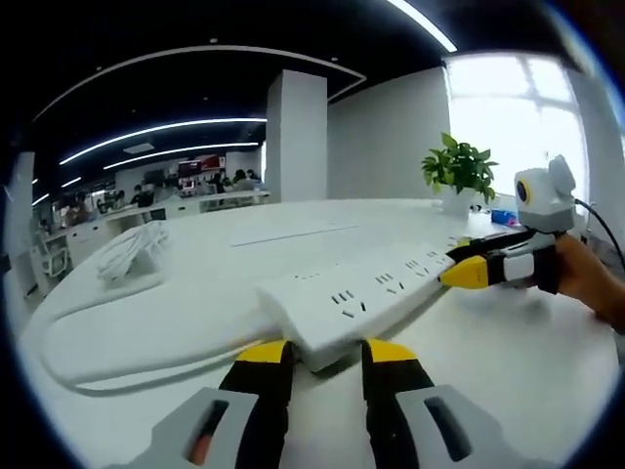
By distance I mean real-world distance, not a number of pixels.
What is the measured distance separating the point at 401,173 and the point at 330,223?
7.954ft

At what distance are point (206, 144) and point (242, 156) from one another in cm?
104.8

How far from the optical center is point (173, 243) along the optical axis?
1.099ft

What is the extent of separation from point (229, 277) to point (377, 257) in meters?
0.17

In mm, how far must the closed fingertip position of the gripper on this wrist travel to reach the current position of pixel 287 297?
26

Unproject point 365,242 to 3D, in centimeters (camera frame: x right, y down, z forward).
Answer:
(7.6, -0.4, 35.3)

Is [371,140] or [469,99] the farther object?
[371,140]

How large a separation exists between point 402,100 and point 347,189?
178.4 cm

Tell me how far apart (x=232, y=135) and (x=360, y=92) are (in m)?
3.35

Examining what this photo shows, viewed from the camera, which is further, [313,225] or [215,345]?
[313,225]

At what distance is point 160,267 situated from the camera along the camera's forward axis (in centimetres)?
21.7

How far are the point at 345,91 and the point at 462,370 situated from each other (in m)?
3.83

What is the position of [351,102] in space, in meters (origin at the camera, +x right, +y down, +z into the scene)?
(0.506, -2.473, 2.939)

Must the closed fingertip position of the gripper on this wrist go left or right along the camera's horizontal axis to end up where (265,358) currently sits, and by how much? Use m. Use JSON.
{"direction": "left", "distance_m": 0.024}

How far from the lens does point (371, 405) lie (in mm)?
60

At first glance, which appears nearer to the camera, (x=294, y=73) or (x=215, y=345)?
(x=215, y=345)

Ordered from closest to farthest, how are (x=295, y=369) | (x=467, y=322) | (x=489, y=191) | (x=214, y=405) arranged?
(x=214, y=405)
(x=295, y=369)
(x=467, y=322)
(x=489, y=191)

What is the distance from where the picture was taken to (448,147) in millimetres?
737

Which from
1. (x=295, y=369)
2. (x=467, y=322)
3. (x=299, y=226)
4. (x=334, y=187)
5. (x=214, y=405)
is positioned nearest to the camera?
(x=214, y=405)

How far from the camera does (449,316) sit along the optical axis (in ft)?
0.48

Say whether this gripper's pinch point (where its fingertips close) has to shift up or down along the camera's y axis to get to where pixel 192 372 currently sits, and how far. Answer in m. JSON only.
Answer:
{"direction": "down", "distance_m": 0.027}

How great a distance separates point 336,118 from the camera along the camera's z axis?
3.32 meters

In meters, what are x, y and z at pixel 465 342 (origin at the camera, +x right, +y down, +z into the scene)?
(0.107, 0.072, 0.114)

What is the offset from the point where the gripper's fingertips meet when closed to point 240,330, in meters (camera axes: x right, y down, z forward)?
(-0.059, 0.014, 0.014)

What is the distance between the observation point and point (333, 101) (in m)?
3.20

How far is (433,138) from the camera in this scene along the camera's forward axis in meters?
1.98

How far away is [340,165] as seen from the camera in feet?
11.45
